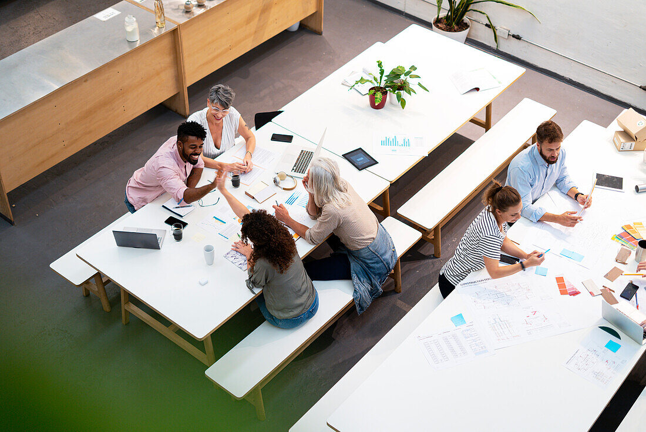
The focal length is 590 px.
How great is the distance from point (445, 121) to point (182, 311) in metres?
2.46

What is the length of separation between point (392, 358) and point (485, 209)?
102 cm

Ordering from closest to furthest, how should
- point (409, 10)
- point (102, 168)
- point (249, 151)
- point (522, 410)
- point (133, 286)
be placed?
point (522, 410), point (133, 286), point (249, 151), point (102, 168), point (409, 10)

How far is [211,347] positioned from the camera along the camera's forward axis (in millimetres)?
3453

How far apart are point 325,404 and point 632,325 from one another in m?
1.62

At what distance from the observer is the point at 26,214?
4621 mm

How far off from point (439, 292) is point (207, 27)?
132 inches

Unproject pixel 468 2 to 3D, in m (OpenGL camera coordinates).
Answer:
(1.52, 2.23, -6.16)

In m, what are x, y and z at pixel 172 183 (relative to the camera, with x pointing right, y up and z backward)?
(-0.93, 0.20, -3.65)

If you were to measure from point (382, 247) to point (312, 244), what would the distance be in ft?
1.49

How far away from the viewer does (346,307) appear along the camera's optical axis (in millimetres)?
3658

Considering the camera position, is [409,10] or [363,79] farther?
[409,10]

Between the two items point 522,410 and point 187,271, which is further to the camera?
point 187,271

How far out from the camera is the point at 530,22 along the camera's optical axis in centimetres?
606

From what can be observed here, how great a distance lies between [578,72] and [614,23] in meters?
0.59

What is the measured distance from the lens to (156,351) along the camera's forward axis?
3822 mm

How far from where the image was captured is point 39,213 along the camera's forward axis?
15.2 ft

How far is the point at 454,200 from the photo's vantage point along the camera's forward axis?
4.23 meters

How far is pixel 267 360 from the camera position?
3254 mm

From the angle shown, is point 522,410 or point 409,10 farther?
point 409,10

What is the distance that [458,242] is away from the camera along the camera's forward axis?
4.58 m

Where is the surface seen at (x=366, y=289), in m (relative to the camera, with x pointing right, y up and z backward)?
(0.27, -0.46, -3.69)

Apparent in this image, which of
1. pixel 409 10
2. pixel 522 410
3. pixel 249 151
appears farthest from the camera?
pixel 409 10
